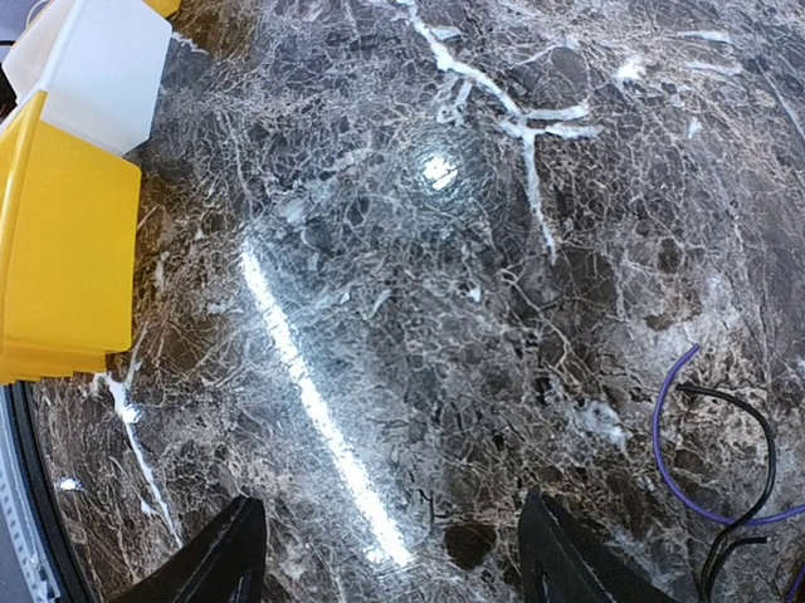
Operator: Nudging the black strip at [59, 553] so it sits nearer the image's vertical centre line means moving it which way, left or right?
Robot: right
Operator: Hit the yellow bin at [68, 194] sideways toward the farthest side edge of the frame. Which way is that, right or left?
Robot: right
